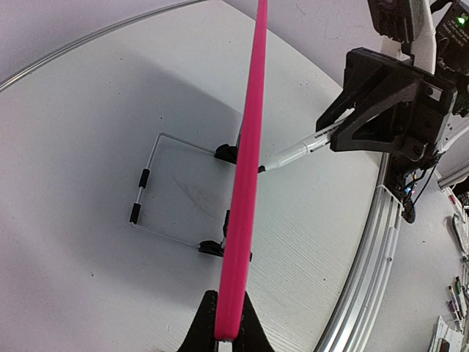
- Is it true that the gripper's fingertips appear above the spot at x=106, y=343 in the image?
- Yes.
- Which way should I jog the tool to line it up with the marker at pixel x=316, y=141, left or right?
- Right, I think.
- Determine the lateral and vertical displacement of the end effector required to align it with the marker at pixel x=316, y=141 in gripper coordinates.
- The gripper should go 0.05 m to the right and 0.04 m up.
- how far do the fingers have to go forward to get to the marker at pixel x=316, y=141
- Looks like 0.08 m.
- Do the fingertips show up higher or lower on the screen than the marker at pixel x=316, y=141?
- In the picture, the fingertips appear lower than the marker at pixel x=316, y=141.
